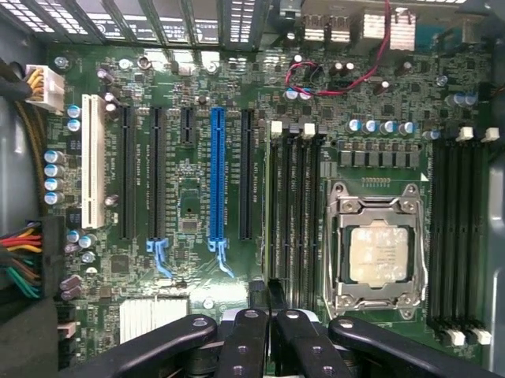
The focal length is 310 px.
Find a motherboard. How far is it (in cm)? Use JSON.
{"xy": [216, 179], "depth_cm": 21.3}
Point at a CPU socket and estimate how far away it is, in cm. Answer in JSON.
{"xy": [374, 252], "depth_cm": 22.3}
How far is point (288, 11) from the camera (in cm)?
19.4
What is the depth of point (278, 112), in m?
0.22
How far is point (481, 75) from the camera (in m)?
0.23
